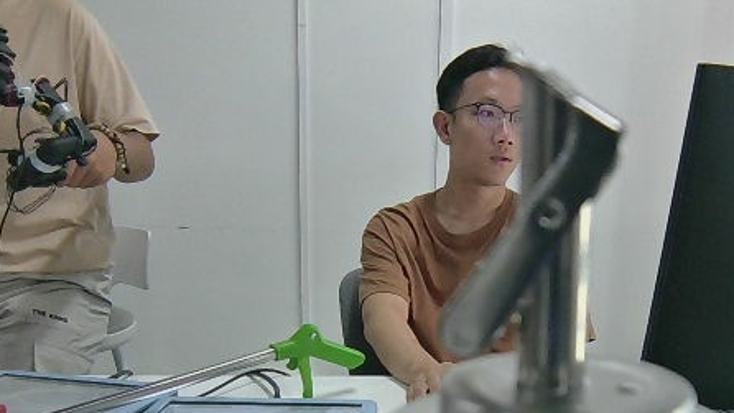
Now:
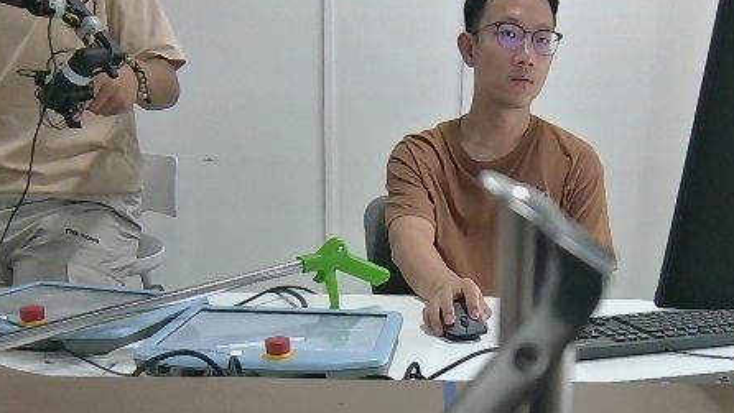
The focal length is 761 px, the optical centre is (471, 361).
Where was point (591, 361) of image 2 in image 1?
out of view
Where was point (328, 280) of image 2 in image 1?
[301, 367]
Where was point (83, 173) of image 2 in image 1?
[52, 252]
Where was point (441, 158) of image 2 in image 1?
[416, 232]
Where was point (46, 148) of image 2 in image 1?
[15, 227]
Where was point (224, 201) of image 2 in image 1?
[198, 269]
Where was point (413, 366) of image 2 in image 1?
out of view
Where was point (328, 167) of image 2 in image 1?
[303, 234]
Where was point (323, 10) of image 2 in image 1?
[298, 82]
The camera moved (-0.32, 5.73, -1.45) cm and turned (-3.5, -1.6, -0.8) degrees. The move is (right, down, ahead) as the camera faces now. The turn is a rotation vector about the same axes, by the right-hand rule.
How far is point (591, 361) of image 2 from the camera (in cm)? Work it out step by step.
In image 1: out of view, so can't triangulate
Depth ≈ 101.4 cm
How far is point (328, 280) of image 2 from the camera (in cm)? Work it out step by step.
In image 1: (301, 367)
Lens distortion: small
Without the rotation = (301, 367) rotated by (3.5, 1.6, 0.8) degrees = (323, 318)
Parallax in y = 318 − 280 = 38 px
Pixels from centre = 318 − 361 = -43 px
Depth = (focal length × move down − pixels from centre × move ahead) ÷ parallax = (761 × 5.73 − (-43) × (-1.45)) ÷ 38 = (4360.53 − 62.35) ÷ 38 = 4298.18 ÷ 38 = 113.1 cm
